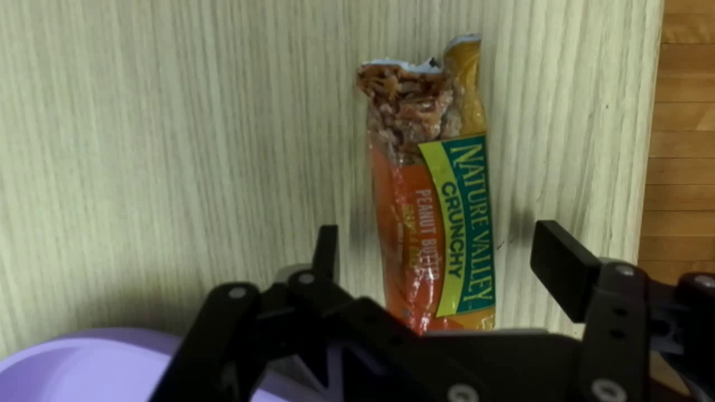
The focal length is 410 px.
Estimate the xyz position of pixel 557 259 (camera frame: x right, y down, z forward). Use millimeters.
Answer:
(68, 22, 142)

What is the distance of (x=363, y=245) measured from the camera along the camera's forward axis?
0.579ft

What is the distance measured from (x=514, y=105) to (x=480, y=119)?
0.029 meters

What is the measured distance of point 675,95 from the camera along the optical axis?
0.857 meters

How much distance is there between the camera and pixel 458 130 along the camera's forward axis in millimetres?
141

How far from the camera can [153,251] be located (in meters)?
0.177

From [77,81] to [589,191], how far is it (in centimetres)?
21.4

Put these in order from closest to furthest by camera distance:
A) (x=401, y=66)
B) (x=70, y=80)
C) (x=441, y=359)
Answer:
(x=441, y=359) → (x=401, y=66) → (x=70, y=80)

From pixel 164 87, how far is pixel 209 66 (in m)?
0.020

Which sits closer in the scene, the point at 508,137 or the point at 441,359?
the point at 441,359

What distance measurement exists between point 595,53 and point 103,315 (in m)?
0.236

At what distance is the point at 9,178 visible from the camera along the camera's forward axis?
0.171 meters

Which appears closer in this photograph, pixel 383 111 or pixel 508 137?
pixel 383 111

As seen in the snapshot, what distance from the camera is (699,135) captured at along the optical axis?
87.5 cm

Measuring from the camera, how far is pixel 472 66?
0.146 meters

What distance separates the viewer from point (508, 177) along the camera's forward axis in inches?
6.69

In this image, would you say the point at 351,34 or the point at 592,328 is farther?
the point at 351,34

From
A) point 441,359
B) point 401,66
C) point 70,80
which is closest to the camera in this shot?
point 441,359

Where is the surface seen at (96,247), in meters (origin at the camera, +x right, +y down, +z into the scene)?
(-0.115, 0.022, 0.177)

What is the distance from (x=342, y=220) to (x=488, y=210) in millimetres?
60

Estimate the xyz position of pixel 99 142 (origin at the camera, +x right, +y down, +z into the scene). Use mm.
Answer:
(-108, -22, 168)

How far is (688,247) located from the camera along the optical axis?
3.041 ft

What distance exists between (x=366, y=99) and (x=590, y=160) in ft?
0.314
